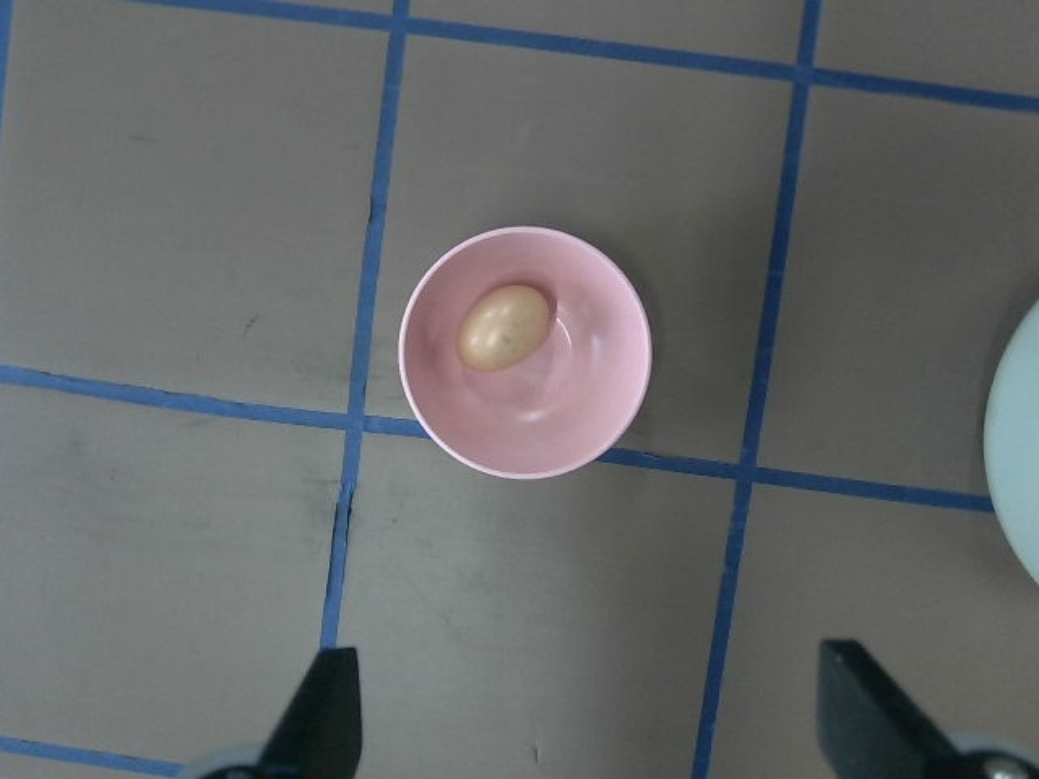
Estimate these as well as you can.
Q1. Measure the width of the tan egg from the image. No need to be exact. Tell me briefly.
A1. Maybe 57 mm.

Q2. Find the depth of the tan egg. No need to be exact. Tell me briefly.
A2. Roughly 422 mm from the viewpoint.

